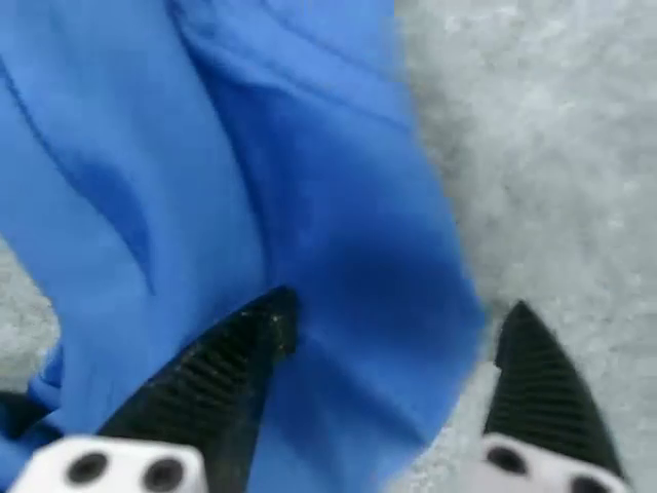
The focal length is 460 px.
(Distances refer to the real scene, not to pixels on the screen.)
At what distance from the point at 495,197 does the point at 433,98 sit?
0.101 ft

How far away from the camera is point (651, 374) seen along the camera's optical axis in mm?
145

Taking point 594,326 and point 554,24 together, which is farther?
point 594,326

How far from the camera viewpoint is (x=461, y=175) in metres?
0.113

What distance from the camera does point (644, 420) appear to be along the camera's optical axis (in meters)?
0.157

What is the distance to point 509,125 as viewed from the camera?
106 millimetres

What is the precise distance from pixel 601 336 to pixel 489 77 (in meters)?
0.088

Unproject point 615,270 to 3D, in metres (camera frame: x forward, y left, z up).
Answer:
(0.126, -0.079, -0.008)

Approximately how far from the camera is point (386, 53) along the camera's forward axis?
0.324 feet

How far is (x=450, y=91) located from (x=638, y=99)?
0.040 metres

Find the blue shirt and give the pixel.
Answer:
(257, 184)

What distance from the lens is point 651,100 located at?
3.94 inches

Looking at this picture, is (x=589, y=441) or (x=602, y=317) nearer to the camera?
(x=589, y=441)

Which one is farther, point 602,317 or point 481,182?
point 602,317

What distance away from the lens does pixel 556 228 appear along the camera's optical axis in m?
0.121

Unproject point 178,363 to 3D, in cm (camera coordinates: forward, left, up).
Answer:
(9.9, 3.1, -2.6)

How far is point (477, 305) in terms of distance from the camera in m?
0.134
